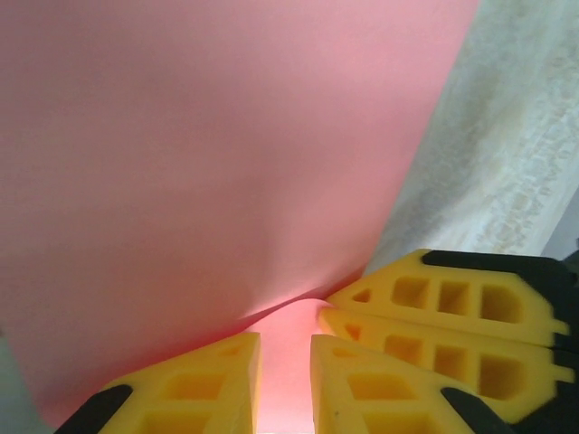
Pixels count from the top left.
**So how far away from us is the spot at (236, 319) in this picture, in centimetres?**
~9.4 cm

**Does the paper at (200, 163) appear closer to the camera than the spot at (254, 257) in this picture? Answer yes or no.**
Yes

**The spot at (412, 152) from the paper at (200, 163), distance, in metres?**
~0.079 m

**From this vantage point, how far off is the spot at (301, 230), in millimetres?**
~96 mm

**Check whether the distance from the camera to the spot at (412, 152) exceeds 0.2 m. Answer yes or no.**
No

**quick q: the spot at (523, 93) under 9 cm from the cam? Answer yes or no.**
No

